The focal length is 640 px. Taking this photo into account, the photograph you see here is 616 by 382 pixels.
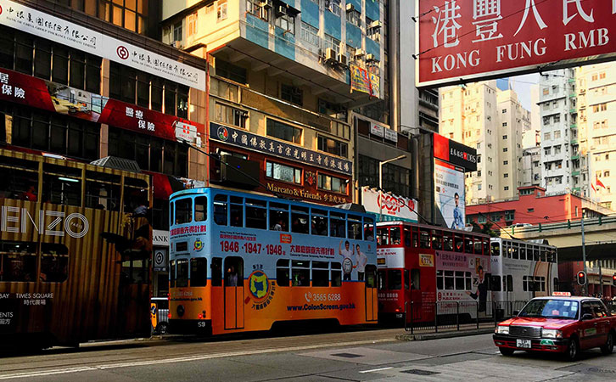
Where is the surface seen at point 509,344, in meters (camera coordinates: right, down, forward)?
(4.49, 3.41, 14.18)

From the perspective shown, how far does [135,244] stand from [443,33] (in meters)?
10.9

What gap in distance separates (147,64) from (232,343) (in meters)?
18.7

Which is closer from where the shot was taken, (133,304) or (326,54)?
(133,304)

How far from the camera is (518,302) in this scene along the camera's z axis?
92.3ft

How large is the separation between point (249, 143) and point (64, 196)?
21.3 m

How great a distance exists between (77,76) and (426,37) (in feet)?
75.4

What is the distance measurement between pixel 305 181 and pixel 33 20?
19302mm

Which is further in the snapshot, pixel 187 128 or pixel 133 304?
pixel 187 128

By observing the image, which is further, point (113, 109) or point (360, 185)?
point (360, 185)

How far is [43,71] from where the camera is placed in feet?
90.1

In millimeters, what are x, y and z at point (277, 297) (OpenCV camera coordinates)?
(-1001, 3441, 20578)

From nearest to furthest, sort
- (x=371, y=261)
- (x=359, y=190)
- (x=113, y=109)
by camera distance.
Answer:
(x=371, y=261) → (x=113, y=109) → (x=359, y=190)

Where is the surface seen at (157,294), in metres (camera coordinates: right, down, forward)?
(-7.72, 5.28, 32.62)

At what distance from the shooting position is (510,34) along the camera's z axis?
8.98m

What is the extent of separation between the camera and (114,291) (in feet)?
54.5

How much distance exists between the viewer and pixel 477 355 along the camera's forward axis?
15.2 meters

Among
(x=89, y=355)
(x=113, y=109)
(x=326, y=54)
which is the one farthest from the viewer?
(x=326, y=54)

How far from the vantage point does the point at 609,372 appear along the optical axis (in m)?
12.3

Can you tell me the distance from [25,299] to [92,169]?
3.57m

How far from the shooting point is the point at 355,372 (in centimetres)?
1180

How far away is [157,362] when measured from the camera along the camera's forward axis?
12.3m

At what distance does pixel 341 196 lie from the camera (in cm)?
4453
